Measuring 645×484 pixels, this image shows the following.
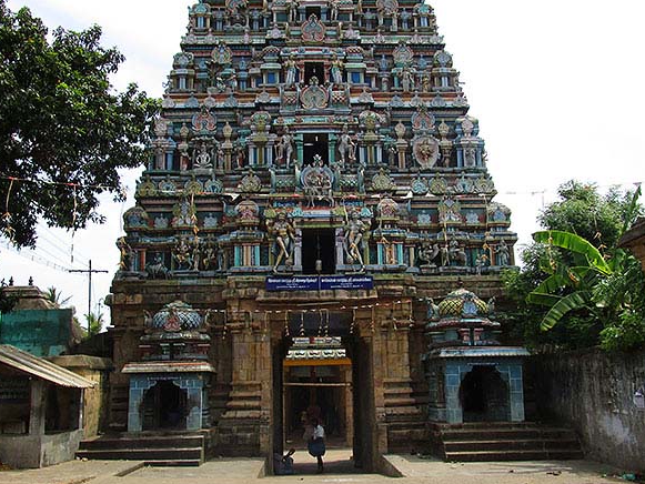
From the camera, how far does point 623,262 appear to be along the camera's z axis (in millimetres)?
16700

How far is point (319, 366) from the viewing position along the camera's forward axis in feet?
117

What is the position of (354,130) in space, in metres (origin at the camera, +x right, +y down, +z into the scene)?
(1.11, -3.84, 25.61)

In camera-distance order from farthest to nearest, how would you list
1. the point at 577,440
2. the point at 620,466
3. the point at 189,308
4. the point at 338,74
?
the point at 338,74 → the point at 189,308 → the point at 577,440 → the point at 620,466

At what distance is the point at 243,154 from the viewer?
25442 millimetres

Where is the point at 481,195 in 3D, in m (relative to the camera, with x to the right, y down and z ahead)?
(5.16, -1.50, 24.16)

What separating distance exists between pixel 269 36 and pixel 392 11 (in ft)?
16.4

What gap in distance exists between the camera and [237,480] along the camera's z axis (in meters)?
14.5

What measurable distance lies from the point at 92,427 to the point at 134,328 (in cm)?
298

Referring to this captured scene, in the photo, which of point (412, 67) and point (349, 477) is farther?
point (412, 67)

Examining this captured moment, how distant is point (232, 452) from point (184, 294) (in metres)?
4.92

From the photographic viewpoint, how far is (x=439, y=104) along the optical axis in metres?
26.2

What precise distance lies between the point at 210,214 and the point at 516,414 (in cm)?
1135

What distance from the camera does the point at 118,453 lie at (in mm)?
17588

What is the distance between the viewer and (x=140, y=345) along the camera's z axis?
20328 mm

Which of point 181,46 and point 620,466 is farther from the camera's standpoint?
point 181,46

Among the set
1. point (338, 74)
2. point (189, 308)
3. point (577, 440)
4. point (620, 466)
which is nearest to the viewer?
point (620, 466)

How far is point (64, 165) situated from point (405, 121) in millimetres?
12972

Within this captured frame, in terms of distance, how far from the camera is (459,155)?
25.4 meters

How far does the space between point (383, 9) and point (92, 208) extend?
15.9 meters

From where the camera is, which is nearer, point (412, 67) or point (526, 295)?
point (526, 295)

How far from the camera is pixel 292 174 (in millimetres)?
24415

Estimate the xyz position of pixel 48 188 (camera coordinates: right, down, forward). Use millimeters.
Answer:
(-6188, -1216, 16792)
